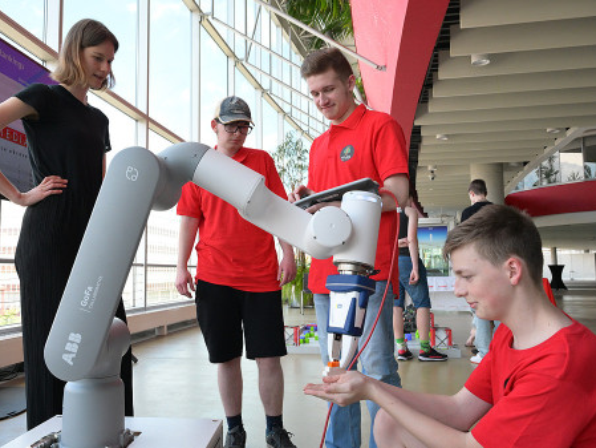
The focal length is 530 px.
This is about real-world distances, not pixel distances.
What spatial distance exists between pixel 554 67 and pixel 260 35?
21.5 feet

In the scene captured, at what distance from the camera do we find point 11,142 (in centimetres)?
278

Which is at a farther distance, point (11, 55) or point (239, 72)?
point (239, 72)

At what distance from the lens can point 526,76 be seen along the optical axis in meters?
5.35

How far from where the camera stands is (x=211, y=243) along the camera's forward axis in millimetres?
2051

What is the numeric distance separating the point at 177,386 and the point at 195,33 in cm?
547

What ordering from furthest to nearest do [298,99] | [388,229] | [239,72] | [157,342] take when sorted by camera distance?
[298,99]
[239,72]
[157,342]
[388,229]

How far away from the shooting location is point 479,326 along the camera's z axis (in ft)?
12.3

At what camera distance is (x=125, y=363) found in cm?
126

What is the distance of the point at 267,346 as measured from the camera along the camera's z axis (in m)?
1.97

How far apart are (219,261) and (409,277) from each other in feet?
7.87

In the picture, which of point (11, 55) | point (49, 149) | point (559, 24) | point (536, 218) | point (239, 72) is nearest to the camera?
point (49, 149)

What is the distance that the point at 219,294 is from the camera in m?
2.00

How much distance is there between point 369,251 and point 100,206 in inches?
16.6

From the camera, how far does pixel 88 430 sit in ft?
2.76

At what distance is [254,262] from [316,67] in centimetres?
79

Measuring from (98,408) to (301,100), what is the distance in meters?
13.1

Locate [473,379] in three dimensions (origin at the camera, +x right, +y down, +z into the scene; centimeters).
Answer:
(40, 36, 125)

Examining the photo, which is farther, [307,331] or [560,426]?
[307,331]

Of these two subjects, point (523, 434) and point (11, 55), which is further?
point (11, 55)

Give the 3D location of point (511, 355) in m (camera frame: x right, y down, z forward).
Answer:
(0.41, 0.25, 1.06)

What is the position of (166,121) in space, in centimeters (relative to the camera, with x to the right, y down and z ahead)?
(-153, -119, 612)

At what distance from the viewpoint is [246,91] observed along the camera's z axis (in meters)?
10.2
